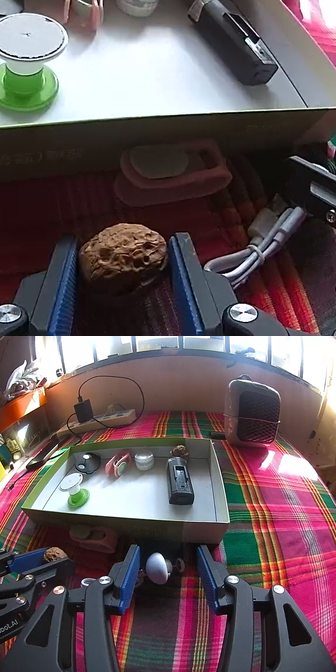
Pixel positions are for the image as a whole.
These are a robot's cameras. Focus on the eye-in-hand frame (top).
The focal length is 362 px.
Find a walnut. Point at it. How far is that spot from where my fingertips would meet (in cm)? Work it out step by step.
Where the fingertips would meet: pixel (122, 245), depth ≈ 13.1 cm
Walnut: pixel (123, 261), depth ≈ 10.4 cm
Forward = object depth − fingertip depth = 10.4 − 13.1 = -2.7 cm
Right of the fingertips ≈ 0.0 cm
Down from the fingertips ≈ -0.2 cm
Distance = √(forward² + right² + down²) = √((-2.7)² + 0.0² + (-0.2)²) = 2.7 cm
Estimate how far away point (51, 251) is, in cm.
12.7
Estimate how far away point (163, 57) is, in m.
0.202
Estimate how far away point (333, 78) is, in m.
0.191
